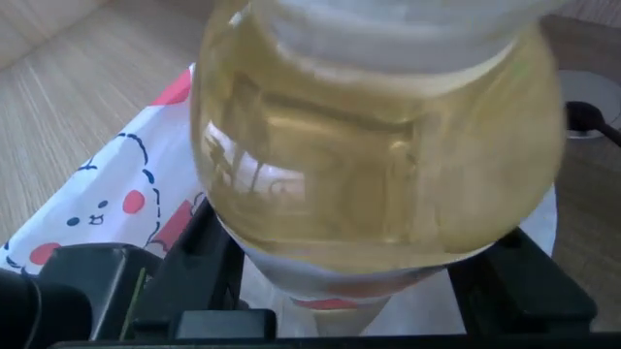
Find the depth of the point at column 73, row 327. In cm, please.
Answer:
The camera is 8.2 centimetres from the point at column 73, row 327.
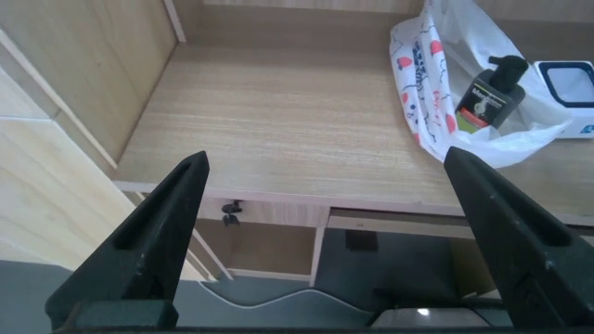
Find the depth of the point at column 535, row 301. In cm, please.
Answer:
The camera is 7.9 centimetres from the point at column 535, row 301.
